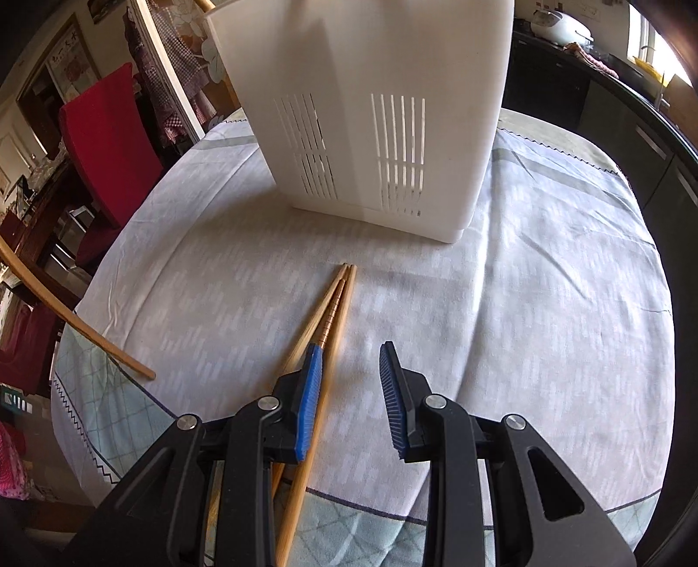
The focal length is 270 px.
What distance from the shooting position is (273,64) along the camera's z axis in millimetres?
90

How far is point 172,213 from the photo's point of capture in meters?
0.233

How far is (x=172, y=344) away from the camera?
0.158m

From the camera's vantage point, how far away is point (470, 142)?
0.310 feet

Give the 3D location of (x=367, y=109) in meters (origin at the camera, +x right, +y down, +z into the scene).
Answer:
(0.009, -0.079, 0.100)

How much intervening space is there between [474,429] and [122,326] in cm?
25.9

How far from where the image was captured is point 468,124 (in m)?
0.087

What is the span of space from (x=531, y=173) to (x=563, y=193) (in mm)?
36

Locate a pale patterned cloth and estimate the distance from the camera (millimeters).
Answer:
(545, 305), 132 millimeters

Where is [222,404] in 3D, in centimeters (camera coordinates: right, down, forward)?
(-7.2, 6.8, 13.4)

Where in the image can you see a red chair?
[109, 144]

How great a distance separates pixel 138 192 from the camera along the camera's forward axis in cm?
78.7

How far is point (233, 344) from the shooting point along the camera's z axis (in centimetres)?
15.2

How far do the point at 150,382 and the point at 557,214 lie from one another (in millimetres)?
337

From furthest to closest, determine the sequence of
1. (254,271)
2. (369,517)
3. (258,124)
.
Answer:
1. (254,271)
2. (258,124)
3. (369,517)

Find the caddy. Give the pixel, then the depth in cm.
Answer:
(375, 109), 9.9 cm

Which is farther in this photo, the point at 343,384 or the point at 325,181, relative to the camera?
the point at 325,181

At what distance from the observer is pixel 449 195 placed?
127 mm

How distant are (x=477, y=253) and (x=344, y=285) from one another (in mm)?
87

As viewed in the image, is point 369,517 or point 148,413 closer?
point 369,517
